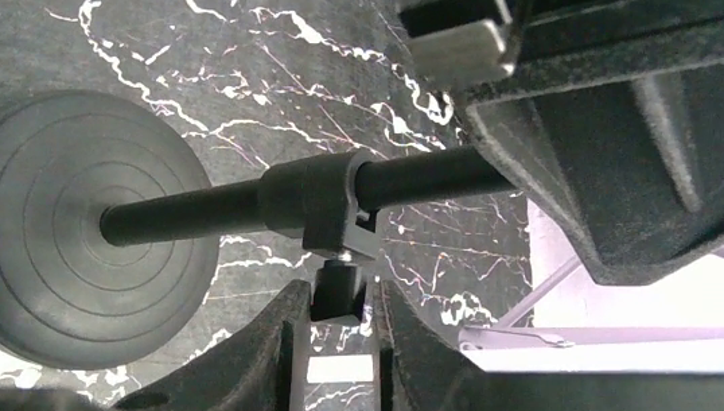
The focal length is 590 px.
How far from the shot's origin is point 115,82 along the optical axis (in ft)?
0.858

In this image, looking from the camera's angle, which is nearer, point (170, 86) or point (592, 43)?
point (592, 43)

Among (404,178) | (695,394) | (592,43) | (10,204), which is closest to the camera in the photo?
(695,394)

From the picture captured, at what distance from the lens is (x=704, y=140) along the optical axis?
87 millimetres

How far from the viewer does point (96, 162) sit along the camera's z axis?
0.233 meters

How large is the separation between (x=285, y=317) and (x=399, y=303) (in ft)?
0.079

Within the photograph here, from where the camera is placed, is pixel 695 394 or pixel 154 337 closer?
pixel 695 394

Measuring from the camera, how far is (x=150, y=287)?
0.821 ft

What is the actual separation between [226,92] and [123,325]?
0.443 feet

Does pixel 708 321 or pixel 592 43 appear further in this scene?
pixel 708 321

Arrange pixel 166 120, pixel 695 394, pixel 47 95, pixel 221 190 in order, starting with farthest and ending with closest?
pixel 166 120 → pixel 47 95 → pixel 221 190 → pixel 695 394

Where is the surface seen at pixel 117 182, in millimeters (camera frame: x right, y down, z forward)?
(-99, -9, 238)

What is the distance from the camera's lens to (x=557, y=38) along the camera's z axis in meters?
0.063

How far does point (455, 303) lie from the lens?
48.5 centimetres

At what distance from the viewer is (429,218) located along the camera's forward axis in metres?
0.468

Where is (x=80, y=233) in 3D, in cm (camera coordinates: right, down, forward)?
(-10.9, 1.1, 22.6)

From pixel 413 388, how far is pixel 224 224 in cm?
11.4

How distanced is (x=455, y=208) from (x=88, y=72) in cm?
32.6

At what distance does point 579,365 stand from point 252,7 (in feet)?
0.857

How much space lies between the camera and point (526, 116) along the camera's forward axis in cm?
8.9

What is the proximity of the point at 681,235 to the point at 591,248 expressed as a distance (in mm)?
17

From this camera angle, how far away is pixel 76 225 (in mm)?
224

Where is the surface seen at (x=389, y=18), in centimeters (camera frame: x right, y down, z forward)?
(2.1, -14.4, 45.4)
